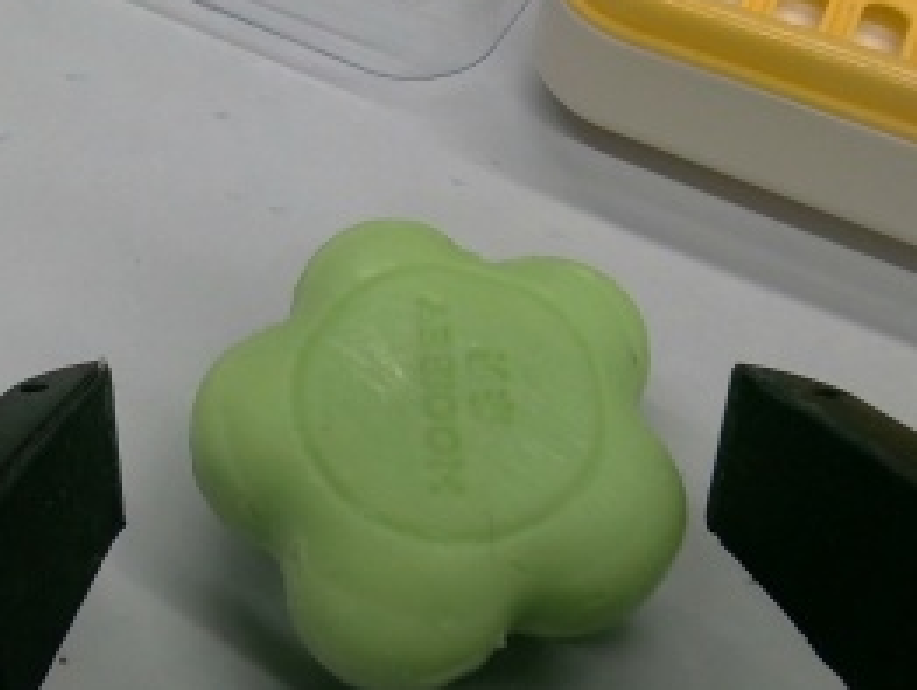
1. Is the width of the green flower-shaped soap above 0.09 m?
Nope.
